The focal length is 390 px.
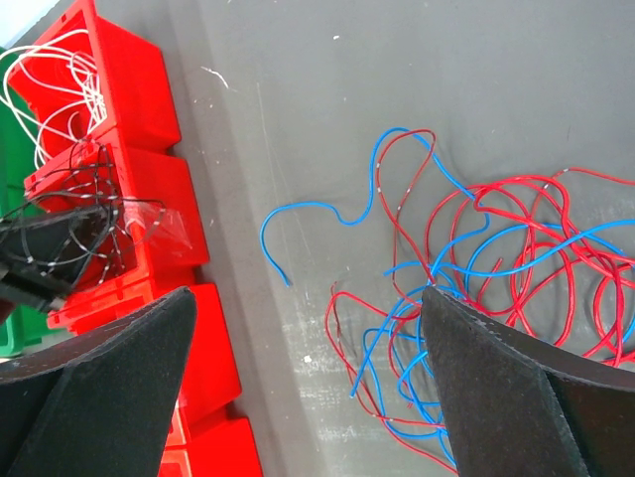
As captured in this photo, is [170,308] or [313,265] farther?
[313,265]

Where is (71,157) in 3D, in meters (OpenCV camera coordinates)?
(-0.209, -0.072, 0.327)

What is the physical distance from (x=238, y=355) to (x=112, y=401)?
26.6 cm

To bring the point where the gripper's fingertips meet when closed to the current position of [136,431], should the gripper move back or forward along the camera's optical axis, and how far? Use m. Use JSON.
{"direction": "back", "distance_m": 0.051}

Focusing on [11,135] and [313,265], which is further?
[11,135]

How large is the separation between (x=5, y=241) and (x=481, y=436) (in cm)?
34.5

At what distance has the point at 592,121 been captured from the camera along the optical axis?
0.726 ft

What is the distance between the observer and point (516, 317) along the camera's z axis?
0.237 metres

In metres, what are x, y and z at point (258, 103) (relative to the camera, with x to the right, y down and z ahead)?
(-0.050, -0.118, 0.331)

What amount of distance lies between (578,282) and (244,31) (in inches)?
12.63

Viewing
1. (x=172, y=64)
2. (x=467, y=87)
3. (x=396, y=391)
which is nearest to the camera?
(x=467, y=87)

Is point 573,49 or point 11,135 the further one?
point 11,135

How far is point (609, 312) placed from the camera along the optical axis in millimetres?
218

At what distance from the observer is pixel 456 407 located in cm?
11.2

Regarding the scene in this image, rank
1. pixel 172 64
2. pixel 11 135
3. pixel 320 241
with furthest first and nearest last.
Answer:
pixel 11 135 → pixel 172 64 → pixel 320 241

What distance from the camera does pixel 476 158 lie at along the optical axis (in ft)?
0.823

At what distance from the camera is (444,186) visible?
0.854 feet

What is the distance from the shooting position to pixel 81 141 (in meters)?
0.319

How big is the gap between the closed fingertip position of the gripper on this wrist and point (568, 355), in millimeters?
87

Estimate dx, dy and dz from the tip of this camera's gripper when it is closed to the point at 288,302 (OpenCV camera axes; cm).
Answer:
(-2.0, 3.0, 17.0)

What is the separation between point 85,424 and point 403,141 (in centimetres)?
24.8

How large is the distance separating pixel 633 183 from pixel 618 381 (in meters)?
0.200

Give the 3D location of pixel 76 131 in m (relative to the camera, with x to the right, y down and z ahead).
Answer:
(-0.273, -0.125, 0.436)

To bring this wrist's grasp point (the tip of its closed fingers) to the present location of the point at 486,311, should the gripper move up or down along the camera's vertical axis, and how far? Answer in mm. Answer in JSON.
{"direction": "down", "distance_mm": 24}

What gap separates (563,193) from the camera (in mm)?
227

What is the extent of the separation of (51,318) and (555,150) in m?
0.412

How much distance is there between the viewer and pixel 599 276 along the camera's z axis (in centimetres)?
22.0
